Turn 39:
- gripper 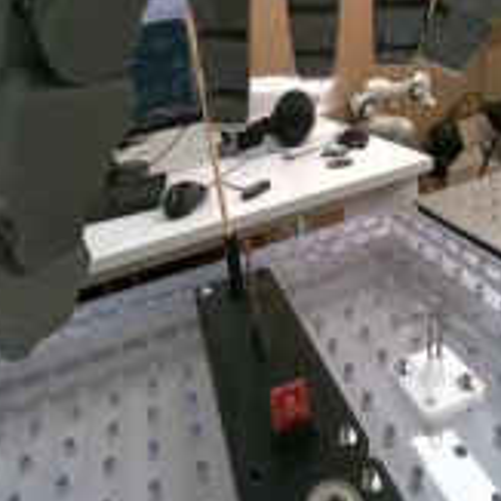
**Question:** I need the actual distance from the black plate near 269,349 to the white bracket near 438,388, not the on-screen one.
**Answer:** 10.8 centimetres

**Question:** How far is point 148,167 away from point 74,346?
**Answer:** 74.9 centimetres

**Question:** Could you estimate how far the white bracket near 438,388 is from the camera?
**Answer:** 23.3 centimetres

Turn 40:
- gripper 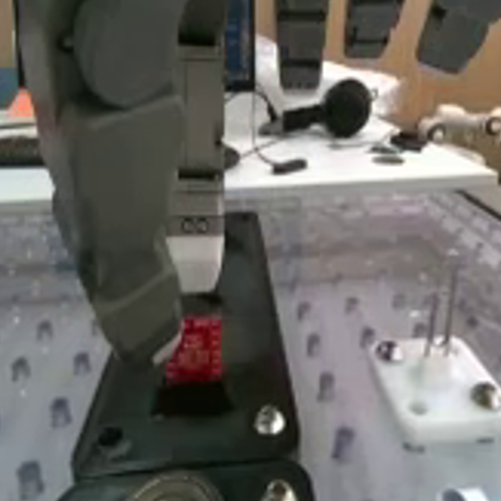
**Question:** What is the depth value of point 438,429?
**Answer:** 13.5 centimetres

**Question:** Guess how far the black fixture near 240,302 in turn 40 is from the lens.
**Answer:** 19.9 centimetres

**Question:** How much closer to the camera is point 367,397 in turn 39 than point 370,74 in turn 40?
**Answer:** 82.6 centimetres

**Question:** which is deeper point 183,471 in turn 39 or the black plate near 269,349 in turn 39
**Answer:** the black plate near 269,349 in turn 39

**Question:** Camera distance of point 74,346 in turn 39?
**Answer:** 35.5 centimetres

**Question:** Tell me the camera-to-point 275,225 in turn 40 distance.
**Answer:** 30.6 centimetres

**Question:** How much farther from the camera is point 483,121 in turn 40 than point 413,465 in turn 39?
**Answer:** 213.2 centimetres

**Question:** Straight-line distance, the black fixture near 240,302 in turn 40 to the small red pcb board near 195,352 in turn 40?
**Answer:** 5.6 centimetres

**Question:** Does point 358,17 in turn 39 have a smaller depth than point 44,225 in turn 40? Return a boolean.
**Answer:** false

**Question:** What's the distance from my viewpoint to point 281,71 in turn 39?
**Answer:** 260.4 centimetres

